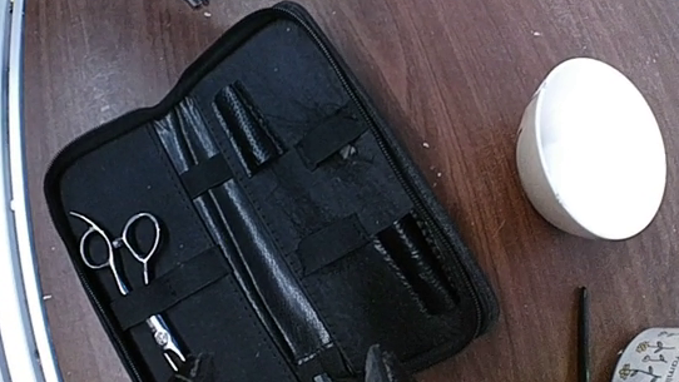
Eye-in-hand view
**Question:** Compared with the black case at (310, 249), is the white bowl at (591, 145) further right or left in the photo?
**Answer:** right

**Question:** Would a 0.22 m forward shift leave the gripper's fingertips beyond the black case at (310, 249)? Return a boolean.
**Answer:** true

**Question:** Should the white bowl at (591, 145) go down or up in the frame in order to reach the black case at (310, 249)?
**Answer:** down

